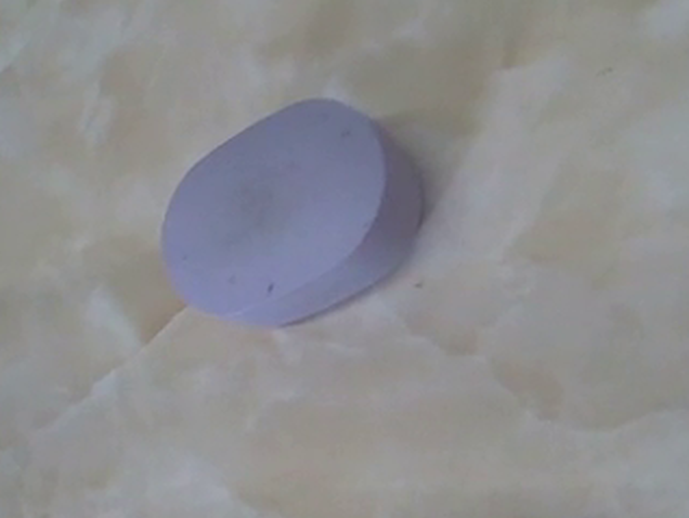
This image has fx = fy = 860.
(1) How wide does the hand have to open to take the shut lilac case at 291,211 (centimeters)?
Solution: Maybe 6.1 centimeters.
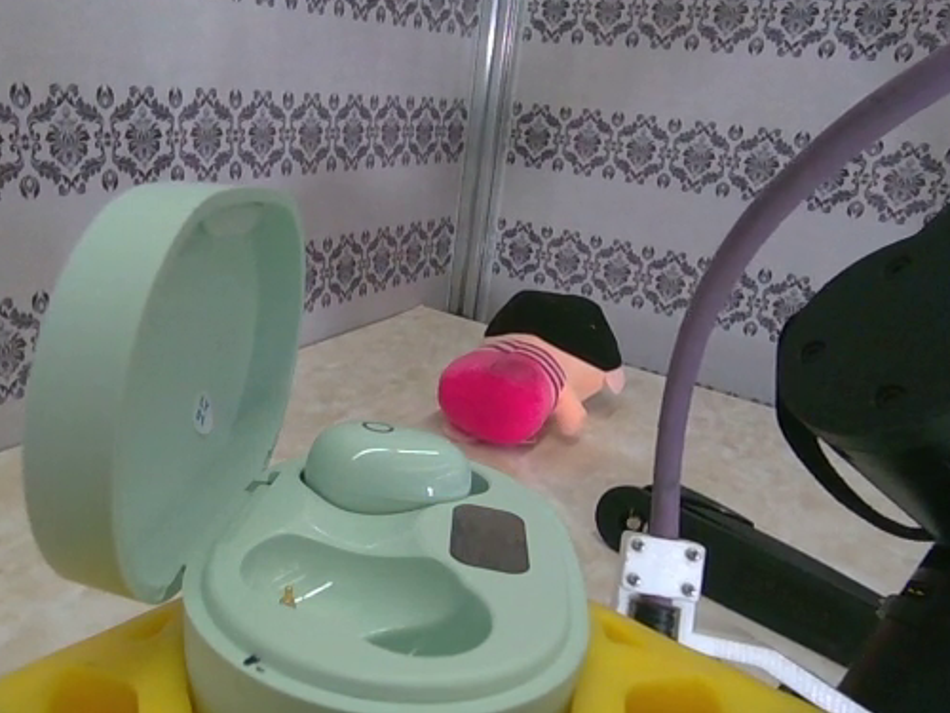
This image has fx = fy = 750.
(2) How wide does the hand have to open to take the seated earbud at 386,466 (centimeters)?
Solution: Maybe 1.1 centimeters.
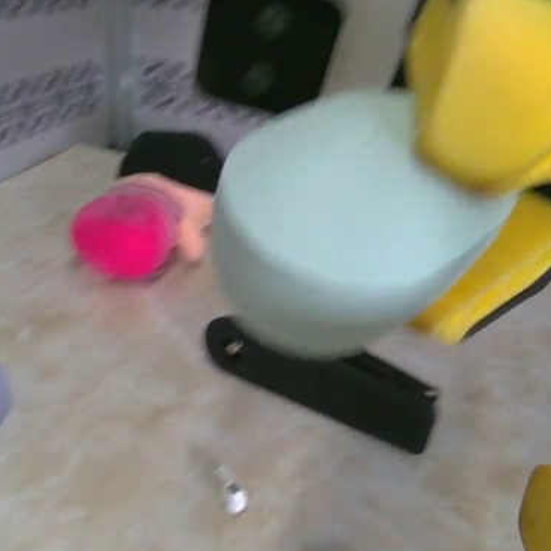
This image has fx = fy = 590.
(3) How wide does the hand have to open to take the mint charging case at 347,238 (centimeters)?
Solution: Maybe 4.0 centimeters.
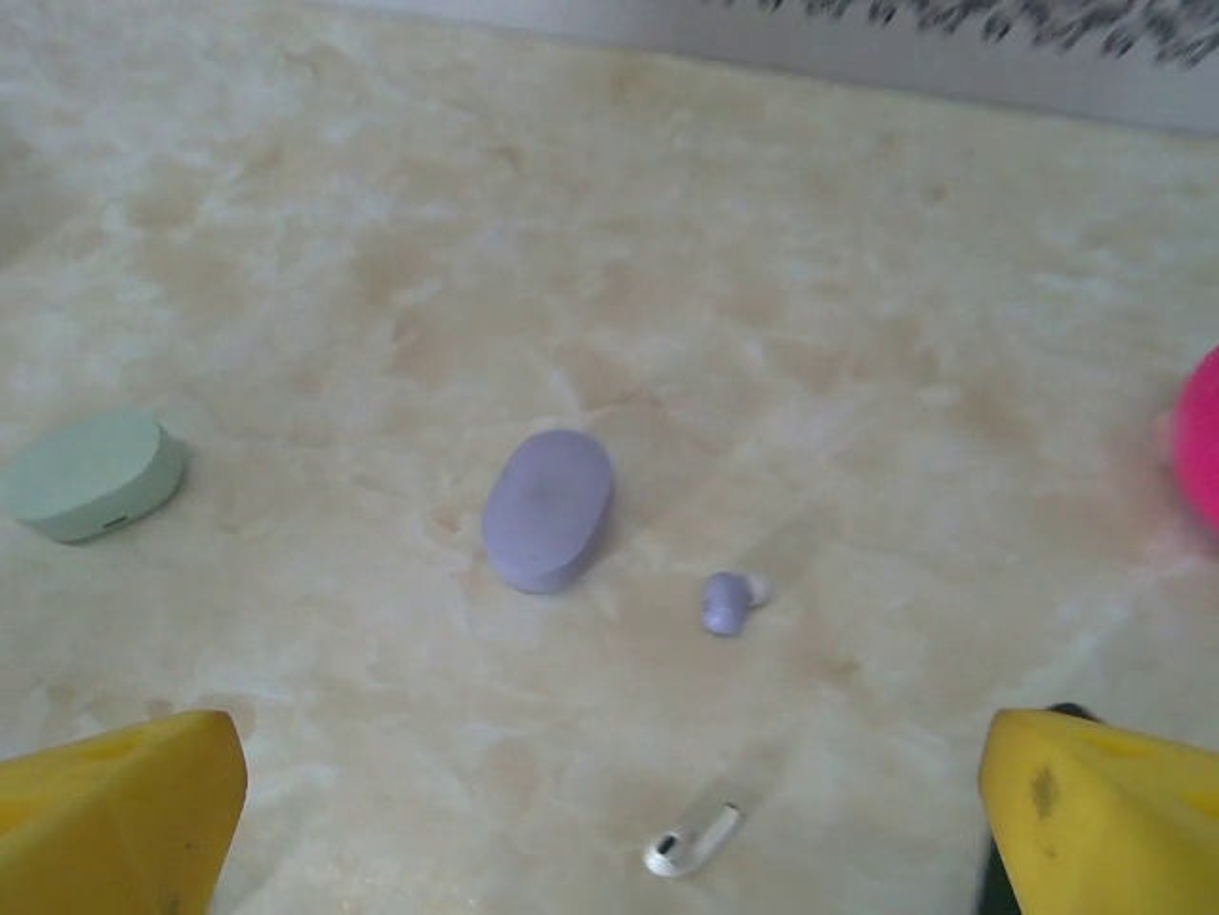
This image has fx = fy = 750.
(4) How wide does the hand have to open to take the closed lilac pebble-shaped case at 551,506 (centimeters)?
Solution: Maybe 4.2 centimeters.
